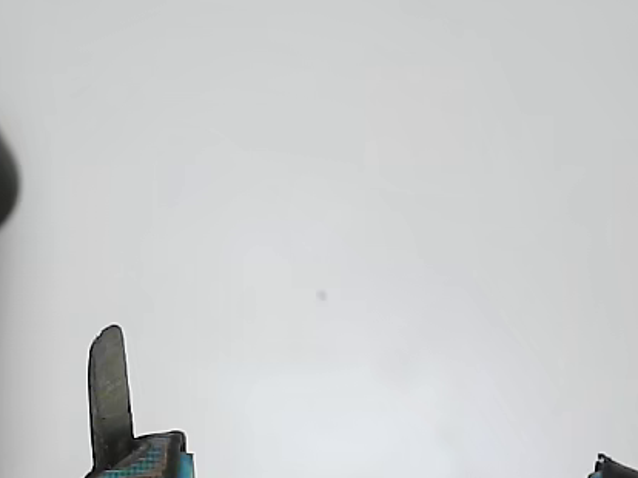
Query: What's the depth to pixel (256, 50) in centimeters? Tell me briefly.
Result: 34.9 cm or so.
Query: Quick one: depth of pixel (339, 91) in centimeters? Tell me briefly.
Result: It's 33.9 cm away.
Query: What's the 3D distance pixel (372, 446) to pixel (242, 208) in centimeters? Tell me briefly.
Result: Approximately 8.3 cm.
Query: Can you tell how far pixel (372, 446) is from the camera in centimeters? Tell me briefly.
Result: Pixel (372, 446) sits about 28.7 cm away.
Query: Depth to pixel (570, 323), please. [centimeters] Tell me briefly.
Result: 29.9 cm from the camera.
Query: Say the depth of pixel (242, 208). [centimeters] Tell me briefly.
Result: Somewhere near 32.2 cm.
